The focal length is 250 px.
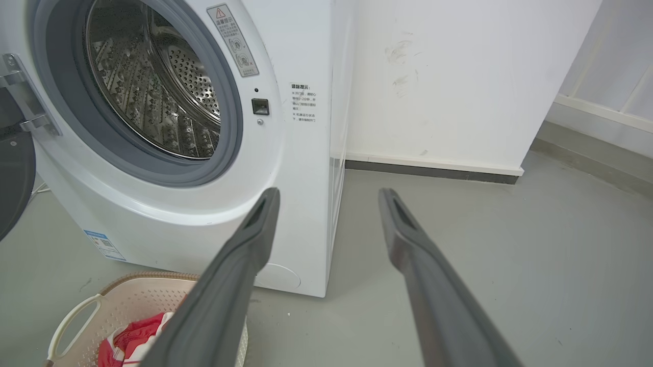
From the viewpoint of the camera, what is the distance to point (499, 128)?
0.853 m

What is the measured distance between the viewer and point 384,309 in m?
0.594

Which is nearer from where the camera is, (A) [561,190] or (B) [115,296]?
(B) [115,296]

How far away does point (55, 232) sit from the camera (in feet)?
2.533

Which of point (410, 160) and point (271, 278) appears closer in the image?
point (271, 278)

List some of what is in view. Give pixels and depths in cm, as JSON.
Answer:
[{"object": "basket", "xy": [76, 311], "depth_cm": 41.3}]

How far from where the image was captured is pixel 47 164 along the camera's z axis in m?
0.465

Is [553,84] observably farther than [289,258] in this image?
Yes

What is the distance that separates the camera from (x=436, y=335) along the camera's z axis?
2.42 inches

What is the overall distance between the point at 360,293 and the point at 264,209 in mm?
609

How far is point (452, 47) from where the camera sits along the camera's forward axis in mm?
739

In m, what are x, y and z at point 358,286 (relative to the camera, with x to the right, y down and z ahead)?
(0.089, 0.272, 0.642)

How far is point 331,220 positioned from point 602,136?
139.0cm

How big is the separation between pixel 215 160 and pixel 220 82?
0.129m

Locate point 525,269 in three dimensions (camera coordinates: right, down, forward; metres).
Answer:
(0.549, 0.246, 0.668)

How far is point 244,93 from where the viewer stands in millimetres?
335

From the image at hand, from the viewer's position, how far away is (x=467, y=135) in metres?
0.889

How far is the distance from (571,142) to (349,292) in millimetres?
1245
